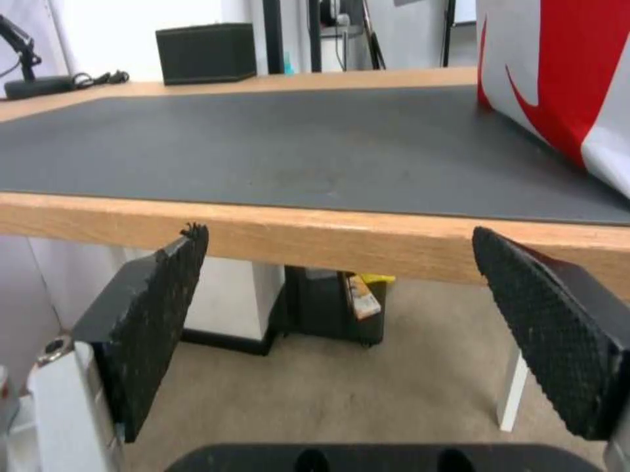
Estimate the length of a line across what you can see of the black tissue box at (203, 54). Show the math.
Physical size: about 22.5 cm
Endpoints: (160, 58), (255, 50)
Size in the image = sqrt((255 - 160)^2 + (58 - 50)^2) = 95 px
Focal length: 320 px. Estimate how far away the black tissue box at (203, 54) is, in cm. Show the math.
Distance from the camera = focal length * physical size / size in the image = 320 * 22.5 / 95 = 75.8 cm
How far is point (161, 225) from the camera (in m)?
0.270
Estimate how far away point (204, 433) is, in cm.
98.8
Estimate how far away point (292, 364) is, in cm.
116.2
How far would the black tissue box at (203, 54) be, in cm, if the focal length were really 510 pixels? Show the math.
Distance from the camera = focal length * physical size / size in the image = 510 * 22.5 / 95 = 120.8 cm
